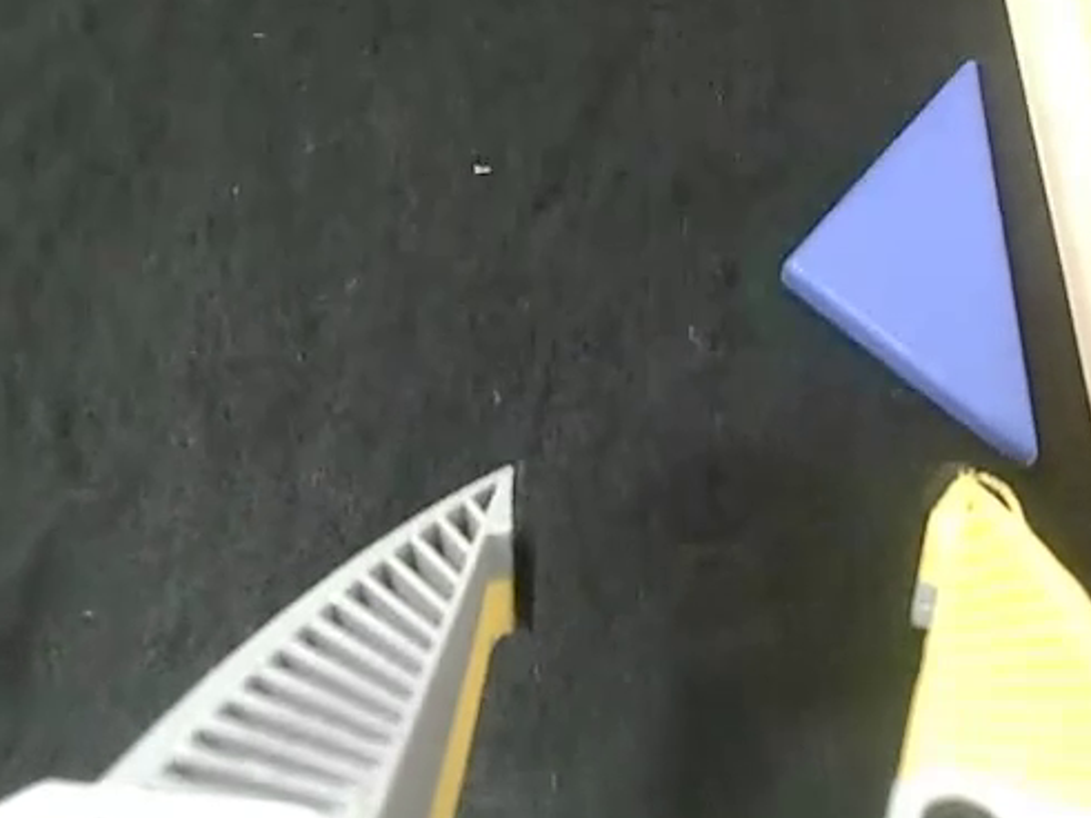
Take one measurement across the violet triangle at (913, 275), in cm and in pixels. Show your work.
Actual span ≈ 3.2 cm
Endpoints: (796, 295), (1009, 260)
Span in the image = √((1009 - 796)² + (295 - 260)²) = 216 px
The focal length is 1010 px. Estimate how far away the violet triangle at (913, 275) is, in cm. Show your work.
Depth = focal length · actual span / span in the image = 1010 · 3.2 / 216 = 15.0 cm
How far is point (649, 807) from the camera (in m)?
0.147
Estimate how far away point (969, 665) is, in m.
0.096
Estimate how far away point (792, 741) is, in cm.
14.6
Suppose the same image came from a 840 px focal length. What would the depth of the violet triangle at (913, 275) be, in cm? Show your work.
Depth = focal length · actual span / span in the image = 840 · 3.2 / 216 = 12.4 cm
